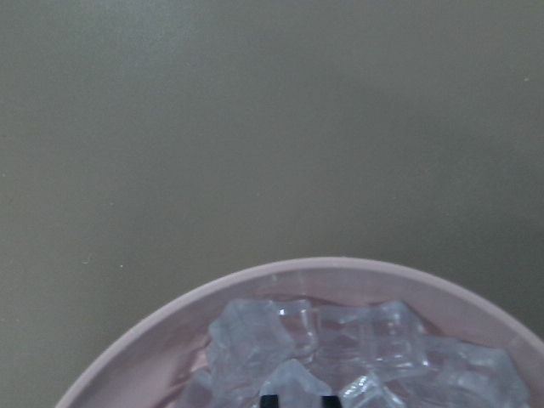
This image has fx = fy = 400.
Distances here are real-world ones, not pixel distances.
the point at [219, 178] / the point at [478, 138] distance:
160 millimetres
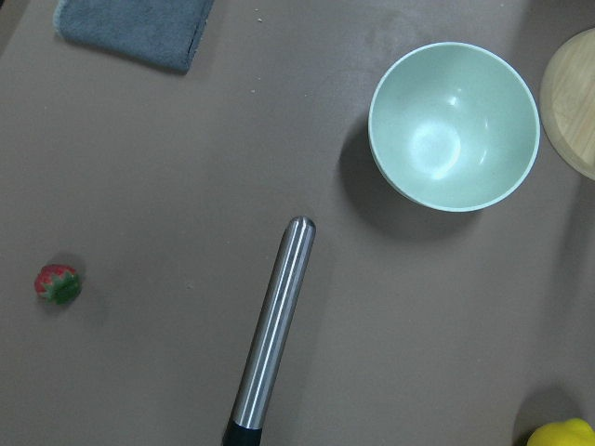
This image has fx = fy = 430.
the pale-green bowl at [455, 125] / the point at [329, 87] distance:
115 millimetres
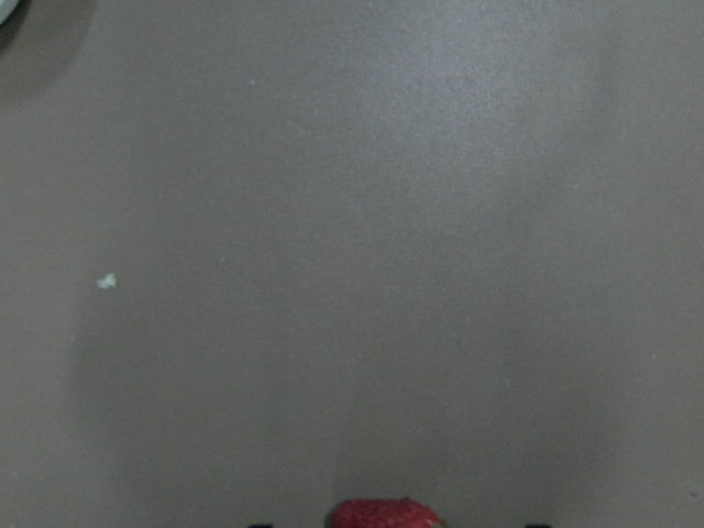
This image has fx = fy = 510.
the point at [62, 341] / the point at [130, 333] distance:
21 millimetres
